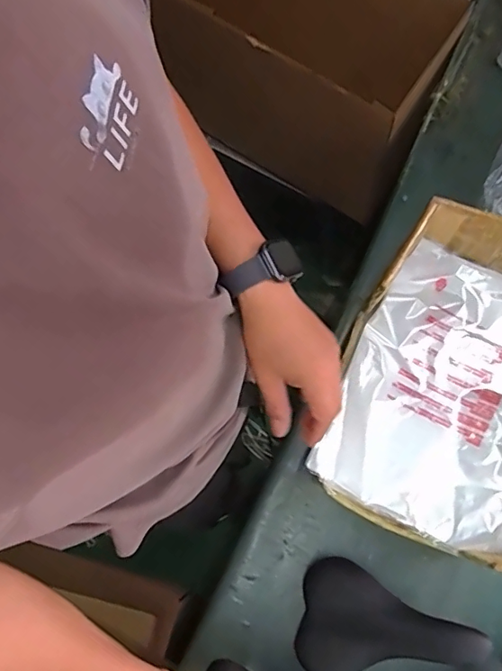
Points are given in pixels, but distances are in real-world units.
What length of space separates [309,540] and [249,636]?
0.541 feet

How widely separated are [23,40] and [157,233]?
11.2 centimetres

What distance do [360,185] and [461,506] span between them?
0.701 m

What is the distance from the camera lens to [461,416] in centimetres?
72.1

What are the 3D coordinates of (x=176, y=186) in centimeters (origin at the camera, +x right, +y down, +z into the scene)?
(-4.4, -8.9, 33.4)

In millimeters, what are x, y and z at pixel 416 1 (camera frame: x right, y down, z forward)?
(327, -638, 1040)

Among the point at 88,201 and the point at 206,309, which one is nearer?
the point at 88,201

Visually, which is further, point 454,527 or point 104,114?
point 454,527

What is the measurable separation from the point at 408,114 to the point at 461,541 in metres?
0.773

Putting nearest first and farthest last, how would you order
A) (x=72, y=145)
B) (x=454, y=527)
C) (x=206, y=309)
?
(x=72, y=145) → (x=206, y=309) → (x=454, y=527)

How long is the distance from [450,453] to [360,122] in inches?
24.70

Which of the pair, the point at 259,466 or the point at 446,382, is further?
the point at 259,466

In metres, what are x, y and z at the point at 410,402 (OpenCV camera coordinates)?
(0.243, 0.102, 0.742)

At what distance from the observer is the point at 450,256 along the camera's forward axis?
0.747 m

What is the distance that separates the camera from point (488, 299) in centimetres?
74.8

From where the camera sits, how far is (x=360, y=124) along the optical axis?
3.213 ft

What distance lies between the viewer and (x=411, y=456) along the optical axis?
2.337 ft

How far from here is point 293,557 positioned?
75.1cm

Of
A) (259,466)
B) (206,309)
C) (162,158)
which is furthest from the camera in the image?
(259,466)

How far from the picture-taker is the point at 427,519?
26.55 inches

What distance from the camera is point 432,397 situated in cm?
74.0

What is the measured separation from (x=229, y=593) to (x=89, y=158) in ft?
2.236

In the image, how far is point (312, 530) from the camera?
760 mm
